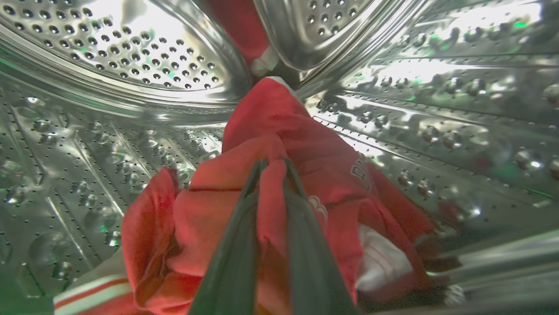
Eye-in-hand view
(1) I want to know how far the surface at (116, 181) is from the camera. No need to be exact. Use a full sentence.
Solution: The surface at (116, 181) has a depth from the camera of 0.22 m.
